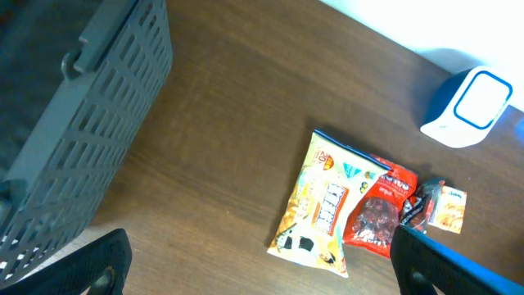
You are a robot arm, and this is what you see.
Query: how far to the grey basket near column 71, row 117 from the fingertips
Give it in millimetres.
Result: 199 millimetres
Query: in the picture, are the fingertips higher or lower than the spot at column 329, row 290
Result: higher
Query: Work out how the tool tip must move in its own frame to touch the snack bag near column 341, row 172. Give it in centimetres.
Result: 12.6 centimetres right; 15.4 centimetres down; 30.1 centimetres forward
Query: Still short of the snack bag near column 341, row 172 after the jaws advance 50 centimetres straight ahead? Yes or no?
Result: no
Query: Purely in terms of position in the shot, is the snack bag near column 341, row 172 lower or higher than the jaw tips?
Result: higher
